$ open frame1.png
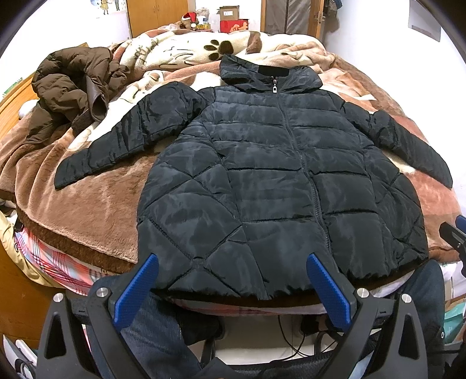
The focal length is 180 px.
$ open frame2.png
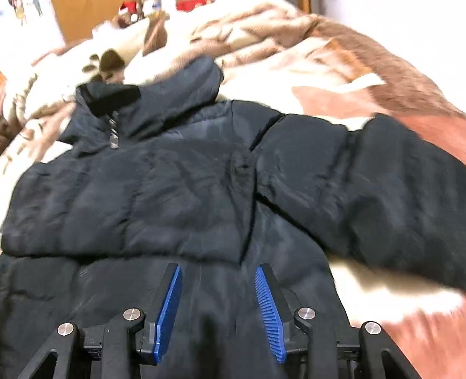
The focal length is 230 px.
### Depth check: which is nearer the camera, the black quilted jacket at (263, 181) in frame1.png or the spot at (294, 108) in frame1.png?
black quilted jacket at (263, 181) in frame1.png

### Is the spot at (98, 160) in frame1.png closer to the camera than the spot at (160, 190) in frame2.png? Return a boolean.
False

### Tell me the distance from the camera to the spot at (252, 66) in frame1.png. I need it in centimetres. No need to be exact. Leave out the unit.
46

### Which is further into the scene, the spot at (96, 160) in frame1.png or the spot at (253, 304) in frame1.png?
spot at (96, 160) in frame1.png

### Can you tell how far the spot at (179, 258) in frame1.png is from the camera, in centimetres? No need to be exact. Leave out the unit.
18

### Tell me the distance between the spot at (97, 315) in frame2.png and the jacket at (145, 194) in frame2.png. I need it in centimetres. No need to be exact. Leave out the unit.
12

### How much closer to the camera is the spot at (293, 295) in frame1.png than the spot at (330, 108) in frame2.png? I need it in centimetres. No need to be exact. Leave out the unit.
13

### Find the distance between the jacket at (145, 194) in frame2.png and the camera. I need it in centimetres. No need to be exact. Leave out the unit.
20

